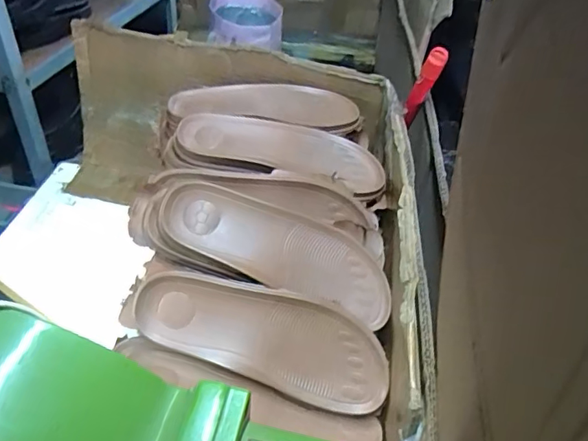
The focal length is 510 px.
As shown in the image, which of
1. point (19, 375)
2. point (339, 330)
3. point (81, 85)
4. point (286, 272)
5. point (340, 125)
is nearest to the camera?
point (19, 375)

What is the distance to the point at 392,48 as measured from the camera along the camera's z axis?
1449mm

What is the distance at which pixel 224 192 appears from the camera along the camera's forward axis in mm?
538

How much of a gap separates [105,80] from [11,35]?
0.675ft

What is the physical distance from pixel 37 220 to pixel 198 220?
498 millimetres

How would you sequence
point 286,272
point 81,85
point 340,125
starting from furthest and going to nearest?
1. point 81,85
2. point 340,125
3. point 286,272

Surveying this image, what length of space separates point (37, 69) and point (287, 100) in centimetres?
62.7

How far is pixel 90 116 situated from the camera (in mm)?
930

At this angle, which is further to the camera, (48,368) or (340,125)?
(340,125)

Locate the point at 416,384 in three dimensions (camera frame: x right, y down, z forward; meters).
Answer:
(0.090, 0.121, 0.373)

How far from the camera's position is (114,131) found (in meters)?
0.931

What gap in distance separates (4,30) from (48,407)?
909mm

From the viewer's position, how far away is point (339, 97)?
762 millimetres

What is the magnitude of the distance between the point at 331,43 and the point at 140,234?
108.1 cm

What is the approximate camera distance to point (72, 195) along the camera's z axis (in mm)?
885

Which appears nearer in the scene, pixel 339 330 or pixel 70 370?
pixel 70 370

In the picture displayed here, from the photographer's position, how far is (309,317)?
0.505 meters

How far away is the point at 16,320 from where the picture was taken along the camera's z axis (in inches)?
9.52

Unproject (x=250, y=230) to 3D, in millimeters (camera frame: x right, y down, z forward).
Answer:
(-46, 11, 548)

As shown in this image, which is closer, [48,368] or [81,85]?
[48,368]

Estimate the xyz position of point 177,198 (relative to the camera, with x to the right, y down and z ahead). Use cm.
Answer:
(-12.0, -2.2, 52.8)

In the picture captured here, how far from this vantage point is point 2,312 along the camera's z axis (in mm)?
242

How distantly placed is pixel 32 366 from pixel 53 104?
1.142 metres
